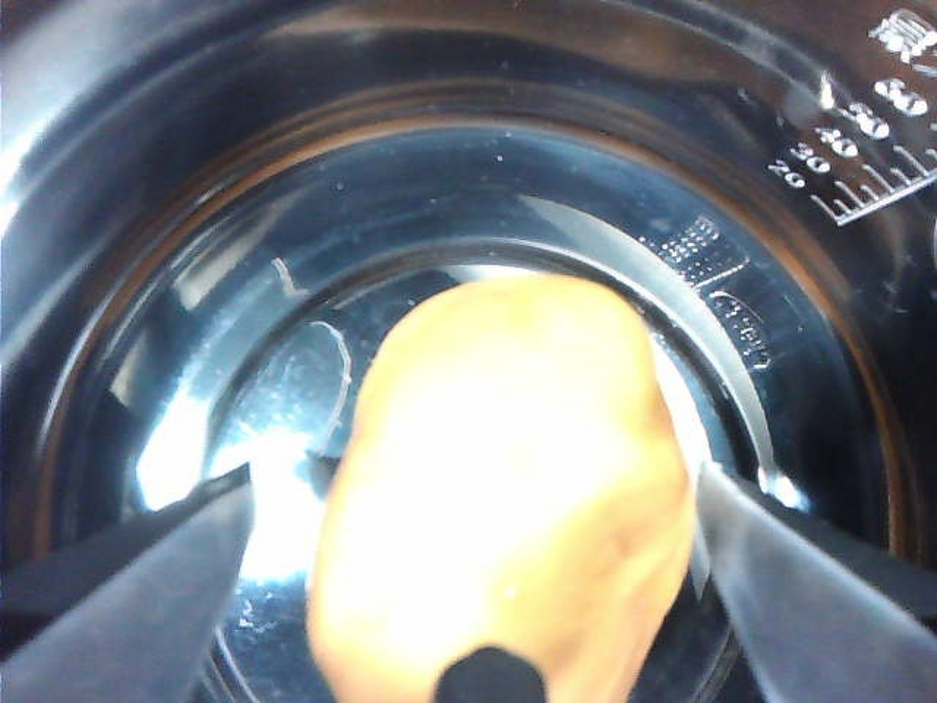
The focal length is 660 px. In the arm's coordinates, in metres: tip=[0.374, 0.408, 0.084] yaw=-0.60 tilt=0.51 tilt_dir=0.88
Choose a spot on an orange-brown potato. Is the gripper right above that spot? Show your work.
Orange-brown potato: pixel (505, 485)
Spot straight below the gripper: (479, 476)
Gap right in the picture ≈ 0.001 m
Gap up in the picture ≈ 0.001 m
Picture right, in the arm's axes = (cos(yaw), sin(yaw)) = (cos(-0.60), sin(-0.60)) = (0.825, -0.565)
Picture up, in the arm's axes = (-sin(yaw), cos(yaw)) = (0.565, 0.825)
Move = gap right × picture right + gap up × picture up = 0.001 × (0.825, -0.565) + 0.001 × (0.565, 0.825) = (0.001, 0.000) m
Goal = tip + move = (0.374, 0.408) + (0.001, 0.000) = (0.375, 0.408) m
Distance to move = √(0.001² + 0.000²) = 0.001 m
Lined up (within 0.02 m)? 0.001 < 0.02, so yes
